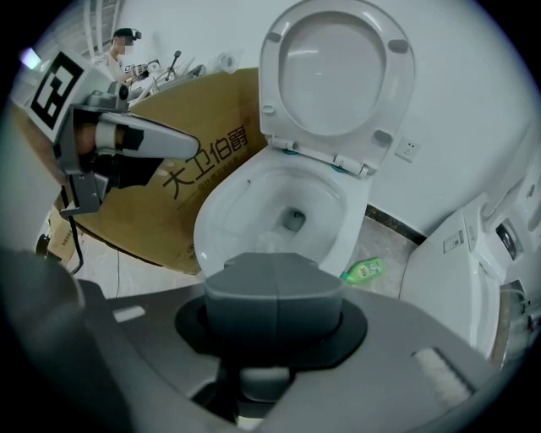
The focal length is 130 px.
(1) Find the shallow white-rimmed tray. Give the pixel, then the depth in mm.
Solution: Shallow white-rimmed tray not found.
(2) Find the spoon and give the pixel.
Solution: No spoon in view.
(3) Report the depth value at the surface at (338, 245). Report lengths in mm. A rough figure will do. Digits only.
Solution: 220
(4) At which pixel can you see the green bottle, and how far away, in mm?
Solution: (365, 271), 481 millimetres
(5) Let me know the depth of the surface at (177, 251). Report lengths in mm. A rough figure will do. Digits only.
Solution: 413
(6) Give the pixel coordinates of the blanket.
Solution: Not found.
